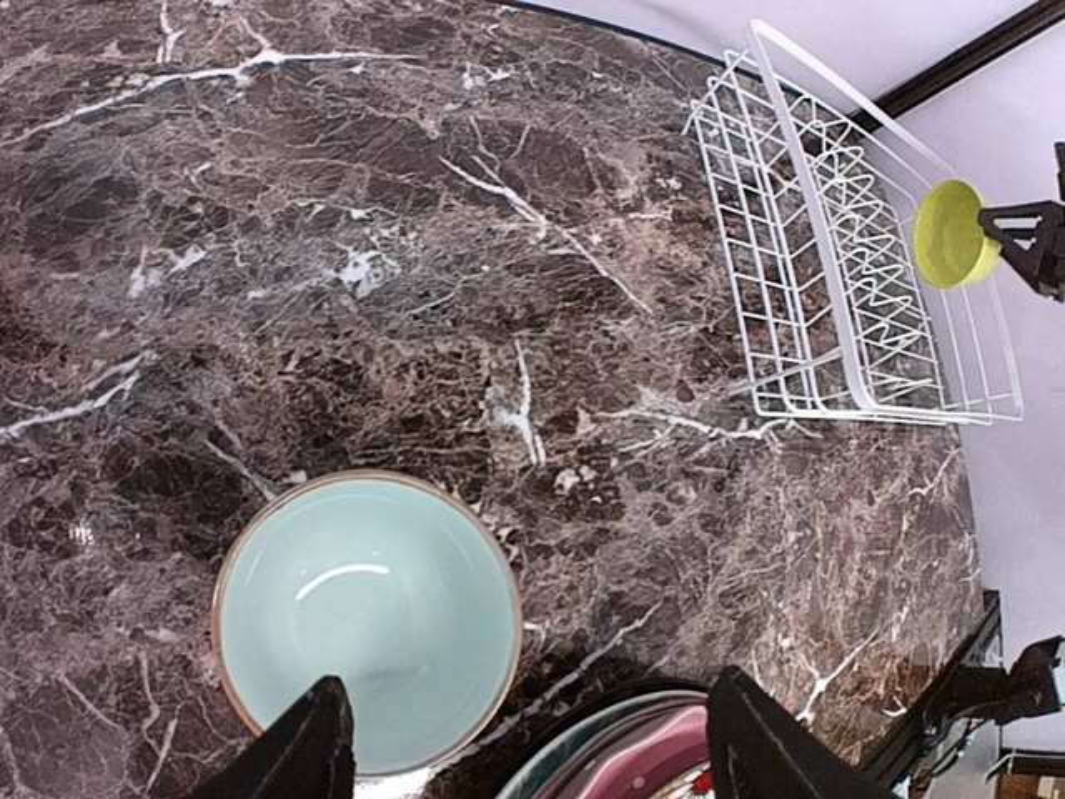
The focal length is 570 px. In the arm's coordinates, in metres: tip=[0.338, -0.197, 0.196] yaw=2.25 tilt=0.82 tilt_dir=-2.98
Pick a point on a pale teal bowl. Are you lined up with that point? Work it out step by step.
Pale teal bowl: at (363, 578)
Spot straight below the gripper: (359, 617)
Error right in the picture ≈ 0.000 m
Error up in the picture ≈ 0.016 m
Picture right, in the arm's axes = (cos(yaw), sin(yaw)) = (cos(2.25), sin(2.25)) = (-0.628, 0.778)
Picture up, in the arm's axes = (-sin(yaw), cos(yaw)) = (-0.778, -0.628)
Move = error right * picture right + error up * picture up = 0.000 * (-0.628, 0.778) + 0.016 * (-0.778, -0.628) = (-0.012, -0.010) m
Goal = tip + move = (0.338, -0.197) + (-0.012, -0.010) = (0.326, -0.207) m
Distance to move = sqrt((-0.012)^2 + (-0.010)^2) = 0.016 m
Lined up (within 0.02 m)? 0.016 < 0.02, so yes
